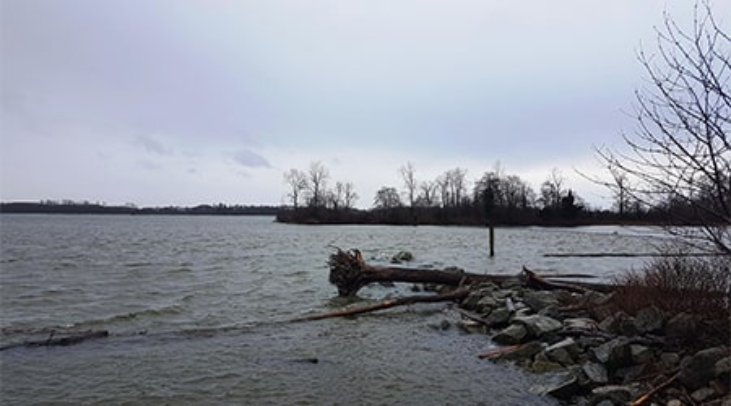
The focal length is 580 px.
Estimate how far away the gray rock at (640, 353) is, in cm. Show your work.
Edges: (630, 354), (652, 354)
Actual span ≈ 30.5 cm
Span in the image = 652 − 630 = 22 px
Distance from the camera = focal length × actual span / span in the image = 580 × 30.5 / 22 = 804.1 cm
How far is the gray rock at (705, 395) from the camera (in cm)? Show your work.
Edges: (691, 399), (716, 391)
Actual span ≈ 29.5 cm
Span in the image = √((716 − 691)² + (399 − 391)²) = 26 px
Distance from the camera = focal length × actual span / span in the image = 580 × 29.5 / 26 = 658.1 cm
